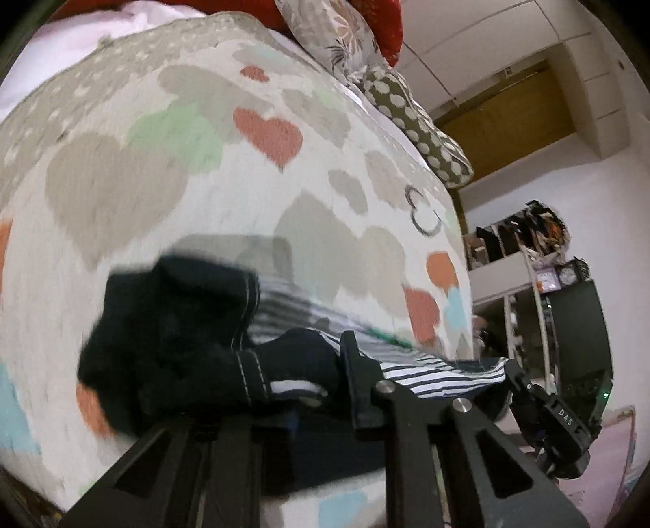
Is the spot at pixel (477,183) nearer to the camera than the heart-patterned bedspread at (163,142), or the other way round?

heart-patterned bedspread at (163,142)

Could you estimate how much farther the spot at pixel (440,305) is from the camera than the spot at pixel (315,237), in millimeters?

130

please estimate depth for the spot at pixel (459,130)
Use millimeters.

2102

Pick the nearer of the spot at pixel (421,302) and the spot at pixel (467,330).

spot at pixel (421,302)

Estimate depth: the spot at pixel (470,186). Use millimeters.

2697

